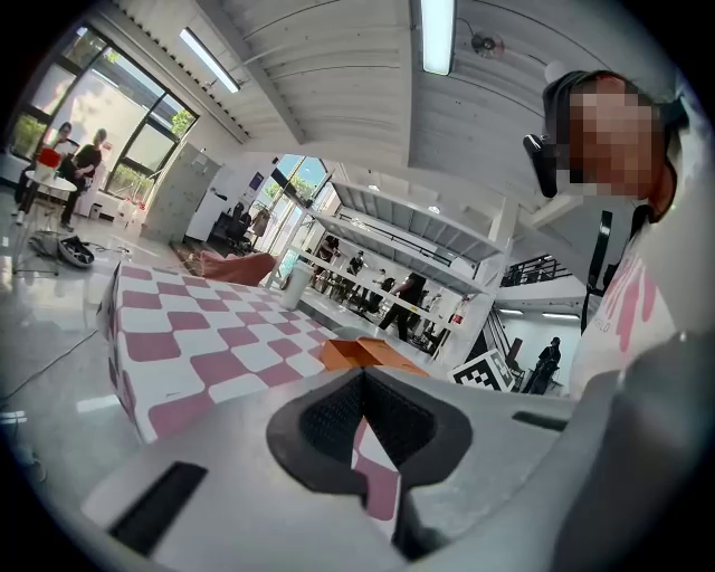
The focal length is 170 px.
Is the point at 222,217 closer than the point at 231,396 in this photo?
No

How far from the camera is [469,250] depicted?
166.3 centimetres

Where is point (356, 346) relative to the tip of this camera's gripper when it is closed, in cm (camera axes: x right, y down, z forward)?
(-1.4, 13.9, 38.2)

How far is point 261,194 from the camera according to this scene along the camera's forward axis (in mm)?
4317

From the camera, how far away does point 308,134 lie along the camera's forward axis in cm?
231.5

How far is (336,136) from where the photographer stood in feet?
7.203

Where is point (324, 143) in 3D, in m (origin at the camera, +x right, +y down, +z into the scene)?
(-0.577, -2.355, 2.325)

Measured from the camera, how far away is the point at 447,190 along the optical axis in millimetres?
1948

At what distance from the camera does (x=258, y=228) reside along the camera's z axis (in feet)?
14.948

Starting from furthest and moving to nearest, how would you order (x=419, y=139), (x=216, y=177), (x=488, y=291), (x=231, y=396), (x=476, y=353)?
1. (x=476, y=353)
2. (x=216, y=177)
3. (x=419, y=139)
4. (x=488, y=291)
5. (x=231, y=396)

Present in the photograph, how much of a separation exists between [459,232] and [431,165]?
1.236 m

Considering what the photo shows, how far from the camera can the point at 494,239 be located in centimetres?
169.8

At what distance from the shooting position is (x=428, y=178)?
1990 mm

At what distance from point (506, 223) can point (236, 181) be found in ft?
17.872

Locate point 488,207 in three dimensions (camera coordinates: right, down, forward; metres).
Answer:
(1.710, -1.008, 1.789)

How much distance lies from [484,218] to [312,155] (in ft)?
21.520

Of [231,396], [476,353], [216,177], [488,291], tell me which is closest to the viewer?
[231,396]

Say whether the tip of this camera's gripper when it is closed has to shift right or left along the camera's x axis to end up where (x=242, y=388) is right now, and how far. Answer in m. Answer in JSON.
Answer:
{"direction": "left", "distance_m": 0.183}

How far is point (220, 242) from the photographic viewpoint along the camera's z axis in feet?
11.076

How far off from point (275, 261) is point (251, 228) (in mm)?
4046

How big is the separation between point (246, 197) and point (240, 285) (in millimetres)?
4675

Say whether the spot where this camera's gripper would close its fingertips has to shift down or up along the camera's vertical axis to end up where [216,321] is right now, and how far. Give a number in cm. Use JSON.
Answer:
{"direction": "down", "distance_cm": 3.2}

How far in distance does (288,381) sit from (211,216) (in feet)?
14.368

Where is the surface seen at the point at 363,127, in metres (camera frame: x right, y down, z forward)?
(0.065, -2.159, 1.843)

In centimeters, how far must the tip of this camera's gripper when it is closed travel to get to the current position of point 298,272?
57.1

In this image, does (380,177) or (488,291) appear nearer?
(488,291)
